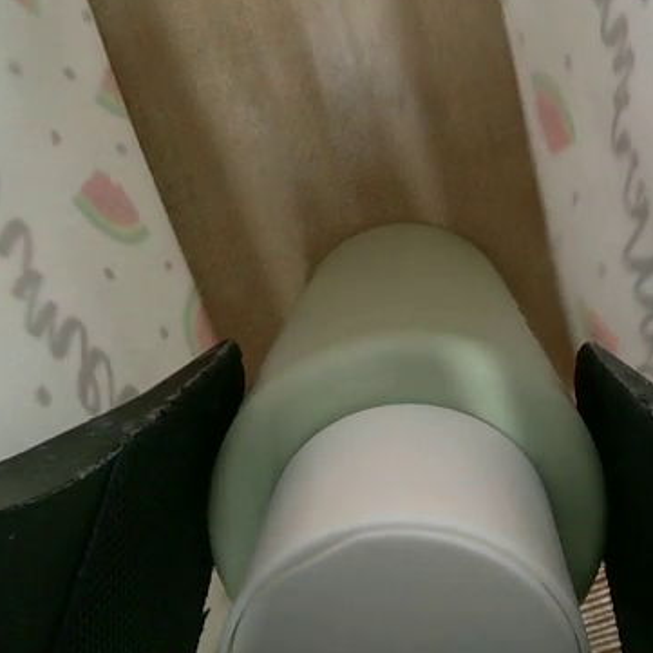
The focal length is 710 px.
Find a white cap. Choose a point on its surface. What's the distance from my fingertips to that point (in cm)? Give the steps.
Where the fingertips would meet: at (410, 352), depth ≈ 14.9 cm
White cap: at (411, 565), depth ≈ 7.8 cm
Forward = object depth − fingertip depth = 7.8 − 14.9 = -7.1 cm
Right of the fingertips ≈ 0.2 cm
Down from the fingertips ≈ 1.4 cm
Distance = √(forward² + right² + down²) = √((-7.1)² + 0.2² + 1.4²) = 7.2 cm
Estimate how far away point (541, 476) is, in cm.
10.7
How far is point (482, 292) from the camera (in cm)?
15.3
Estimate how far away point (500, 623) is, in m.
0.079
